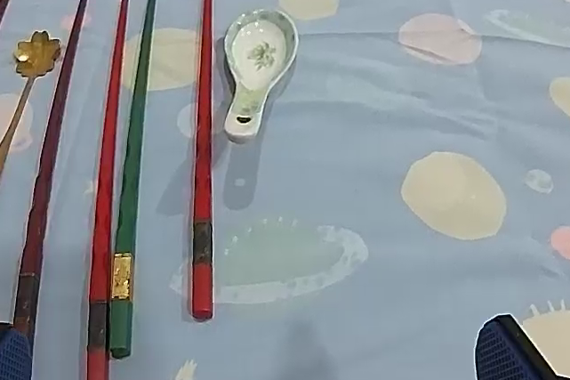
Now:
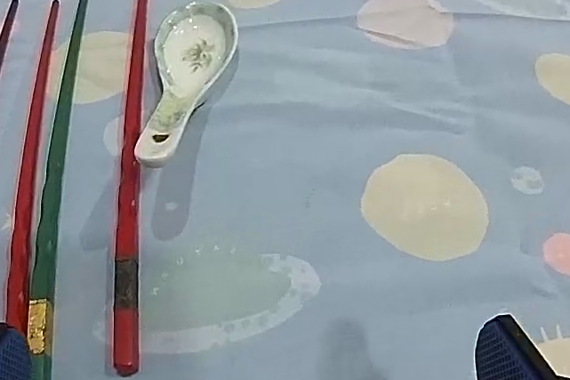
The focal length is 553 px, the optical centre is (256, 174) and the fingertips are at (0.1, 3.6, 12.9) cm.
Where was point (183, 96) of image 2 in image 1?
[253, 89]
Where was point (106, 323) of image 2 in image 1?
[183, 277]
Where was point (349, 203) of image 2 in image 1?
[391, 189]
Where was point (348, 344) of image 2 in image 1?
[389, 306]
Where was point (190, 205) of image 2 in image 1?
[257, 182]
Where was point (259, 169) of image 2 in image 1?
[315, 156]
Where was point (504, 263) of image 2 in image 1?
[518, 247]
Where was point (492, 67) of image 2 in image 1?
[513, 85]
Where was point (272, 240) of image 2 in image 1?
[327, 215]
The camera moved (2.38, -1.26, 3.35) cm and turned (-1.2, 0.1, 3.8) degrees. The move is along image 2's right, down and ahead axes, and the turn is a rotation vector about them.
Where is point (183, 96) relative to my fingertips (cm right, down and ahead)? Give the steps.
Match in image 1: (253, 89)
Lens distortion: small
Corrected for the turn = (253, 89) rotated by (1.2, -0.1, -3.8) degrees = (246, 78)
Shift in x = 246 − 183 = 63 px
Pixels from centre = 246 − 256 = -10 px
Depth = (focal length × move right − pixels from centre × move ahead) / shift = (553 × 2.38 − (-10) × 3.35) / 63 = (1316.14 − (-33.5)) / 63 = 1349.64 / 63 = 21.4 cm
Right of the camera = (x − centre x) × depth / focal length = (183 − 256) × 21.4 / 553 = -2.8 cm
Down from the camera = (y − centre y) × depth / focal length = (96 − 174) × 21.4 / 553 = -3.0 cm
Offset = (right, down, depth) − fingertips = (-2.8, -3.0, 21.4) − (0.1, 3.6, 12.9) = (-2.9, -6.6, 8.5) cm
Would closing now pinch that exact spot? no
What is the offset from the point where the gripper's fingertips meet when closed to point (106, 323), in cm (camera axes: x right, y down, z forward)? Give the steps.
Match in image 1: (183, 277)
Lens distortion: too large to triangulate
Depth ≈ 17.4 cm
Right of the camera ≈ -5.0 cm
Down from the camera ≈ 4.9 cm
Offset = (right, down, depth) − fingertips = (-5.0, 4.9, 17.4) − (0.1, 3.6, 12.9) = (-5.1, 1.3, 4.5) cm
Would closing now pinch that exact spot? no
